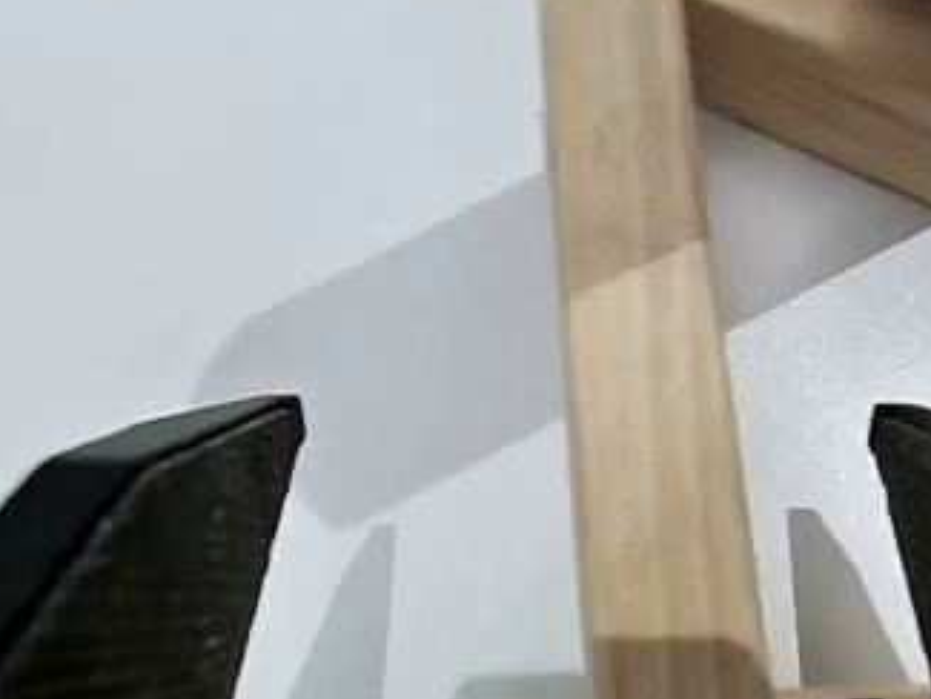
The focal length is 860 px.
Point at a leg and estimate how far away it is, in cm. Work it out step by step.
Pixel: (648, 522)
Opposite edges: (574, 505), (742, 490)
Span in the image = sqrt((742 - 574)^2 + (505 - 490)^2) = 169 px
Physical span ≈ 2.0 cm
Depth = focal length * physical span / span in the image = 860 * 2.0 / 169 = 10.2 cm
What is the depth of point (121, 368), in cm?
16.9
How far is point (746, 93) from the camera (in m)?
0.141
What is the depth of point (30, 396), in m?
0.172
